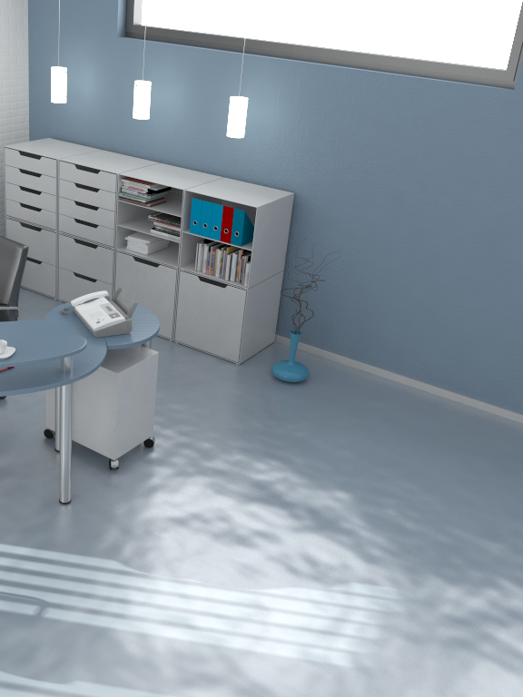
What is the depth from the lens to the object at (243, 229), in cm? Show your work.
Edge pixels: (244, 210), (240, 246)
Real size across the line of sight: about 24.2 cm
Size in the image = sqrt((244 - 240)^2 + (246 - 210)^2) = 36 px
Focal length: about 810 px
Distance from the camera = focal length * real size / size in the image = 810 * 24.2 / 36 = 544.5 cm
